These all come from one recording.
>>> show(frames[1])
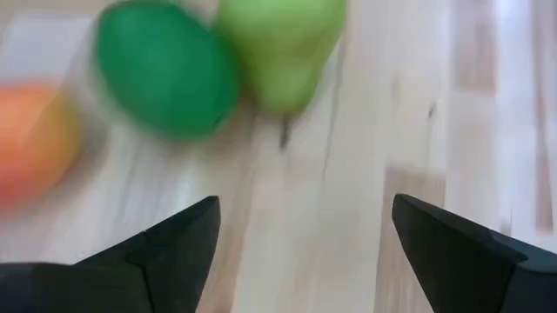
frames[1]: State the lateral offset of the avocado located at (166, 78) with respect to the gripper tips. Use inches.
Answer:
2.6 inches to the left
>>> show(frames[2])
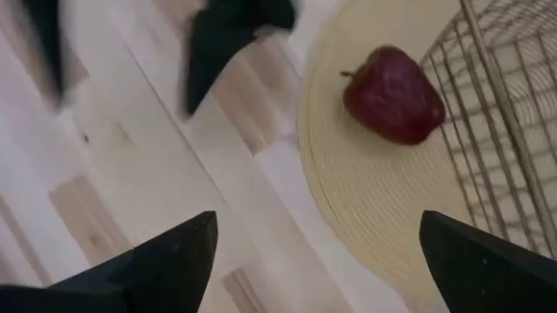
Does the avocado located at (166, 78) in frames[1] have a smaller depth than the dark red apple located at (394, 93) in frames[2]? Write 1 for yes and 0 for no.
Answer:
1
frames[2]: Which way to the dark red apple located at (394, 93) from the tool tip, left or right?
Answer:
right
